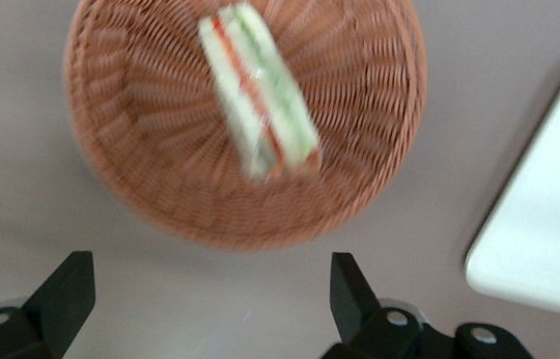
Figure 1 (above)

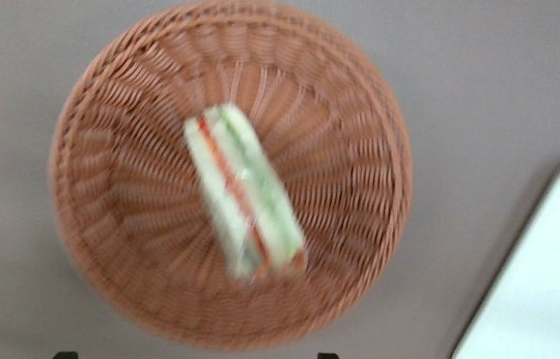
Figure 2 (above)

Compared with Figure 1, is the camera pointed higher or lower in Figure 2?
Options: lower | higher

higher

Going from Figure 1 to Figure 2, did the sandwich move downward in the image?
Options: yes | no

yes

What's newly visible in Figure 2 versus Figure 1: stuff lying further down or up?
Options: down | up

up

